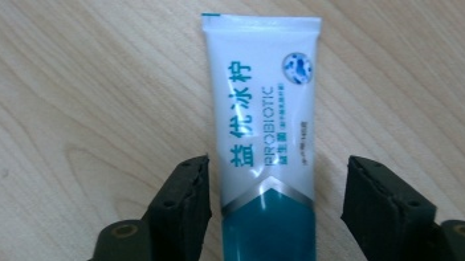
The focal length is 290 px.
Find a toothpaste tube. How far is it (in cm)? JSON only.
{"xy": [261, 47], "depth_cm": 10.7}
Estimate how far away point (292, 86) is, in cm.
10.6
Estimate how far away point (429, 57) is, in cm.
12.3
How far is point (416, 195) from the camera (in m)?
0.072
